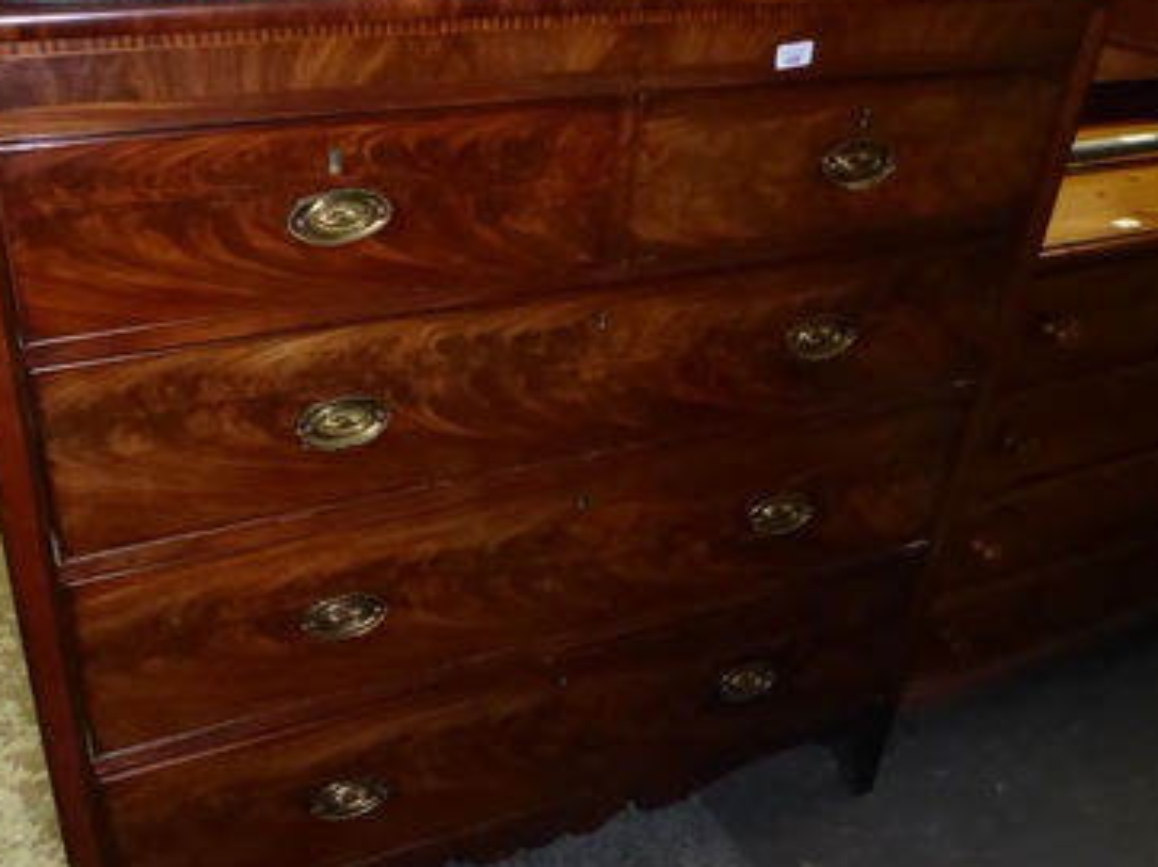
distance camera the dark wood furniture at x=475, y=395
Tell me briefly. 140 centimeters, roughly.
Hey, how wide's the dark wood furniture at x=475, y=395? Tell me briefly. 115 centimeters or so.
